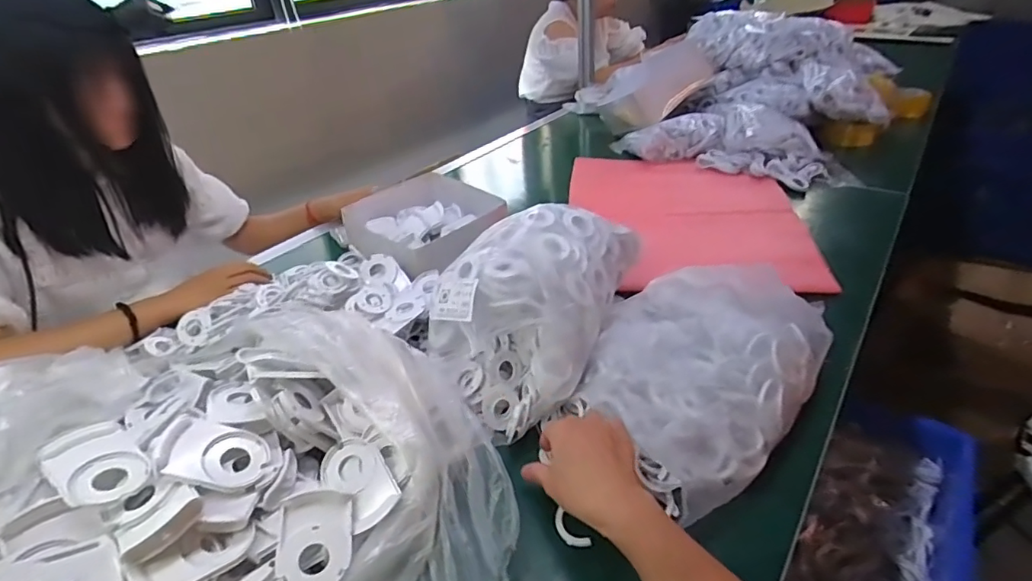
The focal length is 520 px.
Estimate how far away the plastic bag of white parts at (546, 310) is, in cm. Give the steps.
Edges: (600, 217), (497, 443)
True size ~ 31.5 cm
Size in the image = sqrt((600 - 497)**2 + (443 - 217)**2) = 248 px
Distance = focal length * true size / size in the image = 520 * 31.5 / 248 = 66.0 cm
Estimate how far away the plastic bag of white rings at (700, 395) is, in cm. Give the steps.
Edges: (798, 295), (642, 483)
True size ~ 27.1 cm
Size in the image = sqrt((798 - 642)**2 + (483 - 295)**2) = 244 px
Distance = focal length * true size / size in the image = 520 * 27.1 / 244 = 57.8 cm
